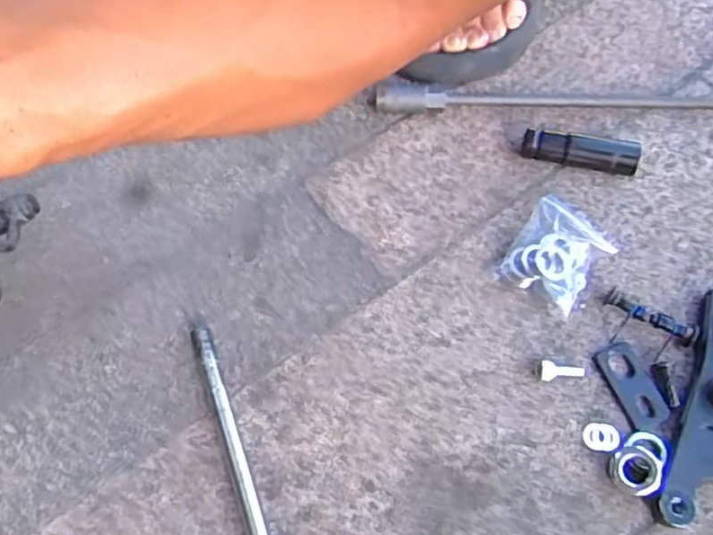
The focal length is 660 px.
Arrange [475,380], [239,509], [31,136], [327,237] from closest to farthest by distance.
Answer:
[31,136] → [239,509] → [475,380] → [327,237]

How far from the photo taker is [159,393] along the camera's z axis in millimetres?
396

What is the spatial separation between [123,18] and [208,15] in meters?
0.027

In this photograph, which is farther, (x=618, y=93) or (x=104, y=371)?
(x=618, y=93)

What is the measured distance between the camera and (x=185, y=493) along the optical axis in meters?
0.369

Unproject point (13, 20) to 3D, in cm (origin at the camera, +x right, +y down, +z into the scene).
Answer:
(-10.8, -7.8, 21.8)

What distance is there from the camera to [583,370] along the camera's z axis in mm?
391

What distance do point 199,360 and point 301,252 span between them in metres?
0.096

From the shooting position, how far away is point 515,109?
1.599 feet

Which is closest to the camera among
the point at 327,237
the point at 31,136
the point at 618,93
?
the point at 31,136

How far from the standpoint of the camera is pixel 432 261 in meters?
0.435

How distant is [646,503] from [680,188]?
219mm

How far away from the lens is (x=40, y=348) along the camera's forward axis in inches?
16.16

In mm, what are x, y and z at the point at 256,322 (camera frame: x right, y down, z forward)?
(-63, 35, 420)

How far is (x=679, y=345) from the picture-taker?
0.416 m

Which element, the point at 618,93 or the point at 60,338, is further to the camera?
the point at 618,93

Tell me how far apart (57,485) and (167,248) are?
157 millimetres

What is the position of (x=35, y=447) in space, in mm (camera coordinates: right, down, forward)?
(-184, 104, 381)

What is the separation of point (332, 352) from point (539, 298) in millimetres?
134

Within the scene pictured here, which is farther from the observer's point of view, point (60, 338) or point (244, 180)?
point (244, 180)

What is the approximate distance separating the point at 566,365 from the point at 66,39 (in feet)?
1.018

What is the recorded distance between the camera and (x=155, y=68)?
22.9 centimetres

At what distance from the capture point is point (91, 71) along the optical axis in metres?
0.223
